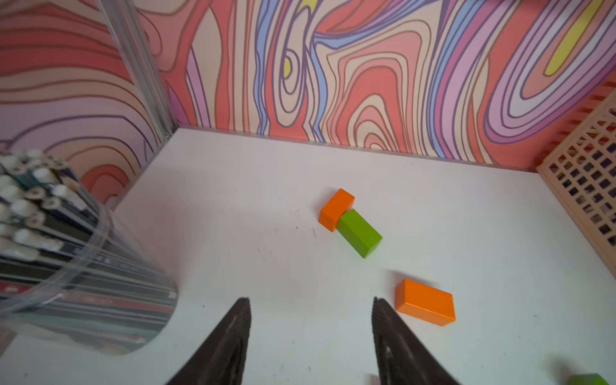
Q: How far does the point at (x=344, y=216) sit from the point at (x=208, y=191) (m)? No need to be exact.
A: 0.23 meters.
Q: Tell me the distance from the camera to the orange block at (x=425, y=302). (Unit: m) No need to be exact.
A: 0.26 meters.
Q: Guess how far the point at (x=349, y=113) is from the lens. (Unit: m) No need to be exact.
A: 0.47 meters.
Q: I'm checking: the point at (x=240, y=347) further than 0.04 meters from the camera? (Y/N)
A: Y.
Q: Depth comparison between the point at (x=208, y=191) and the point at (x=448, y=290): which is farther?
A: The point at (x=208, y=191).
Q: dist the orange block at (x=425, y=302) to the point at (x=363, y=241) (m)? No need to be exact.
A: 0.10 meters.
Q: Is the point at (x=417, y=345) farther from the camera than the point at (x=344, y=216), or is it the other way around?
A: The point at (x=344, y=216).
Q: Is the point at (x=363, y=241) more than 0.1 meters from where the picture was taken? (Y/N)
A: Y.
